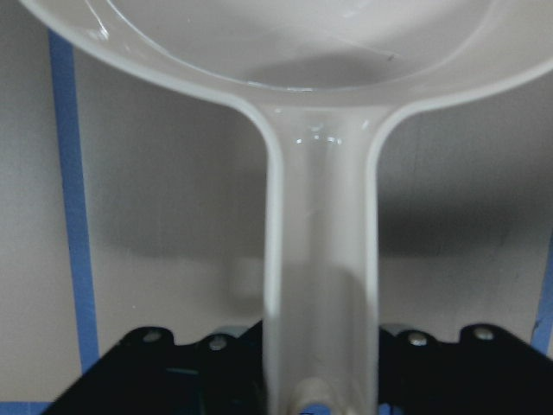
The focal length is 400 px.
- From where this photo was taken, how far away is the spot at [136, 241]? Roughly is fine.
- 0.19 m
- How far away does the spot at [421, 197] sit from the point where this was shot? Roughly is fine.
- 0.20 m
- Give me the range from the camera to the spot at [142, 182]. Roughly is fine.
- 0.19 m
- Compute the depth of the spot at [357, 274] in camera coordinates. Roughly is fine.
- 0.13 m
- Distance from camera to the spot at [475, 229] minus distance to the spot at [107, 20]: what is it? Roughly is fine.
- 0.04 m
